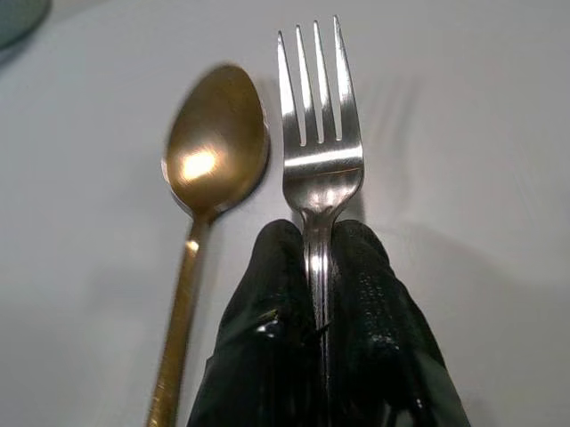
Query: Which is closer: the silver fork at (320, 151), the surface at (439, 122)?
1: the silver fork at (320, 151) 2: the surface at (439, 122)
Result: 1
Query: Which is the far one, the surface at (385, 299) or the surface at (362, 153)?
1: the surface at (385, 299) 2: the surface at (362, 153)
Result: 2
Query: Please estimate how far the silver fork at (320, 151) lies from the surface at (439, 122).
1: 1.3 cm 2: 5.9 cm 3: 2.8 cm 4: 12.5 cm
Result: 2
Query: How far is the surface at (180, 165) from me, looking through this camera?
1: 20.6 cm 2: 13.8 cm 3: 9.2 cm
Result: 2
Query: Not the pixel distance, the real one: how far is the surface at (362, 153) from the surface at (237, 237)?
1: 10.6 cm 2: 1.4 cm 3: 5.4 cm 4: 2.7 cm
Result: 3
Query: distance from camera to the surface at (237, 237)?
1: 9.3 cm 2: 13.3 cm 3: 27.0 cm 4: 19.0 cm
Result: 2
